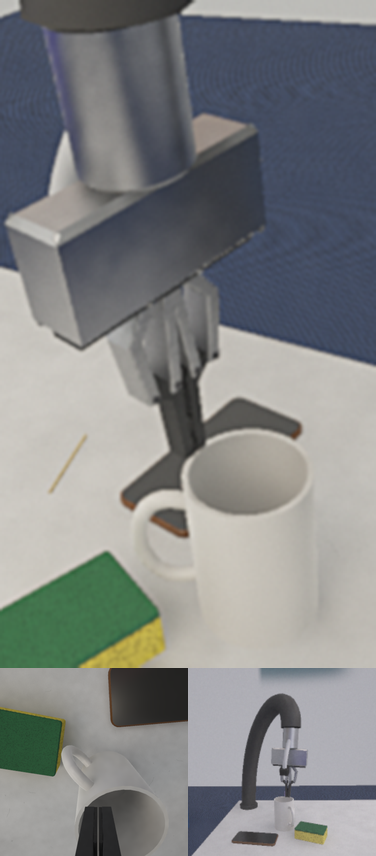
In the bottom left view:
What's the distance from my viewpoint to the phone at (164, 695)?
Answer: 20.0 centimeters
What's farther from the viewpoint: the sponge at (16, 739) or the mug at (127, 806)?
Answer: The mug
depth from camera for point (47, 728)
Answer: 17.9 centimeters
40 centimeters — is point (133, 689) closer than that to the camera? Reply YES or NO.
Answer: YES
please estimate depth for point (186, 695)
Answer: 20.1 centimeters
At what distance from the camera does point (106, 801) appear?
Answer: 24.1 centimeters
